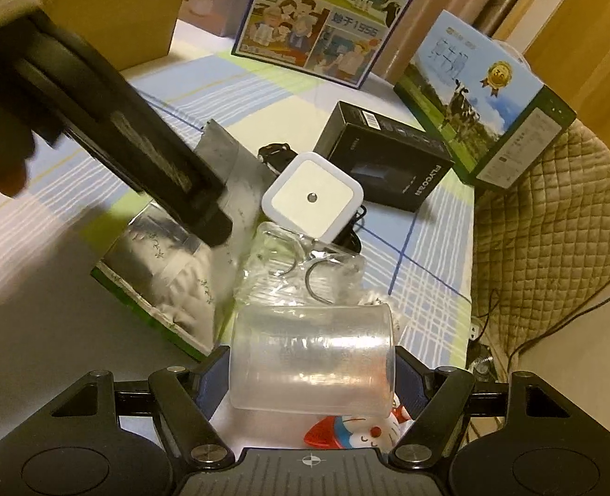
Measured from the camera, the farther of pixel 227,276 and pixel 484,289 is pixel 484,289.
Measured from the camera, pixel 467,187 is 48.6 centimeters away.
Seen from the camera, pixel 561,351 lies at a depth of 64.9 centimeters.
